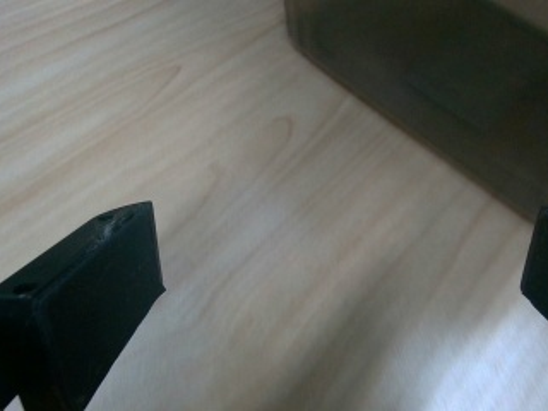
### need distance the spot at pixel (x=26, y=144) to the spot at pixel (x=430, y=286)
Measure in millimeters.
Approximately 185 millimeters.

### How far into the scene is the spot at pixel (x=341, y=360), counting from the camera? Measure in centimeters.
Estimated at 13.1 centimeters.

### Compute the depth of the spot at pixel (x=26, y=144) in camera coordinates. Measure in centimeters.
17.6 centimeters from the camera.

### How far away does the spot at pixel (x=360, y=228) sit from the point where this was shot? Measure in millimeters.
Maybe 154 millimeters.

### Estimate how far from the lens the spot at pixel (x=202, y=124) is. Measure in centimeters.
The depth is 18.0 centimeters.

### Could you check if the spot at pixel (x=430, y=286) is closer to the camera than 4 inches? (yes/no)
no

